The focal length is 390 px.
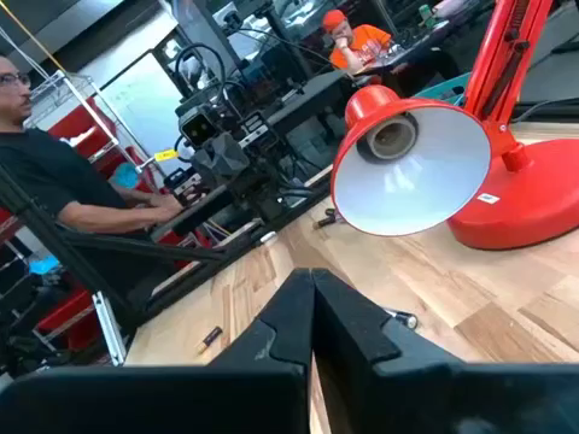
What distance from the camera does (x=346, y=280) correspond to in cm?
47.1

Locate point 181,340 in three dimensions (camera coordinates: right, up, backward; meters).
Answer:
(-0.168, -0.192, -0.601)

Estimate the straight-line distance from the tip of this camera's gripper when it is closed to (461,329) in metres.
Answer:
0.255

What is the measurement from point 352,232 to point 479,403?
1.767ft

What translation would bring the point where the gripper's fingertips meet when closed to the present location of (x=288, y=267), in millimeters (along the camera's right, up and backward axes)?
(-8, -57, -488)

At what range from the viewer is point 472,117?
0.285m

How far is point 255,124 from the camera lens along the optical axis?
57.8 centimetres

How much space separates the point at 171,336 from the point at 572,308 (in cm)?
54.3

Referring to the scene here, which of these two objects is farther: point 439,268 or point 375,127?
point 439,268

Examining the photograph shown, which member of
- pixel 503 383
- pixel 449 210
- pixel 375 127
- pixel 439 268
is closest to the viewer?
pixel 503 383

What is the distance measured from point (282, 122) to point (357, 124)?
340 mm

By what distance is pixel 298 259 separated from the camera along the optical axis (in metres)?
0.598

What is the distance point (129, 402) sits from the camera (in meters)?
0.035

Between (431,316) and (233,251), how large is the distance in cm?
48.0

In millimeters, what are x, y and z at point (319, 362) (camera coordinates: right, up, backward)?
(7, -34, -91)

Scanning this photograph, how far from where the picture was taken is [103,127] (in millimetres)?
1942

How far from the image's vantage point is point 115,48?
244.3 centimetres

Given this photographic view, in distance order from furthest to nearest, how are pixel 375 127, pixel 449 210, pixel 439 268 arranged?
pixel 439 268 > pixel 449 210 > pixel 375 127

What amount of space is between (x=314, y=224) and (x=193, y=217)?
593mm

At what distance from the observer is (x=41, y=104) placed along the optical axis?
2.288m

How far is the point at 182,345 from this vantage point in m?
0.582

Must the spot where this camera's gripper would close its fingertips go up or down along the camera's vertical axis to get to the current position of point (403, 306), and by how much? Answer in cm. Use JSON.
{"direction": "down", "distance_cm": 6.7}

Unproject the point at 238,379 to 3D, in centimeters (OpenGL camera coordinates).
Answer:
(-0.5, -1.5, -3.5)

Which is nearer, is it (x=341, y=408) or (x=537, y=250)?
(x=341, y=408)

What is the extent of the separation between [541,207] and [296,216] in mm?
473

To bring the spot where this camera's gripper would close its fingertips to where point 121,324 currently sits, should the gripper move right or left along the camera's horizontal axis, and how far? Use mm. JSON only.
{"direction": "left", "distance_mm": 343}

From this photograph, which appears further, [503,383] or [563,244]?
[563,244]
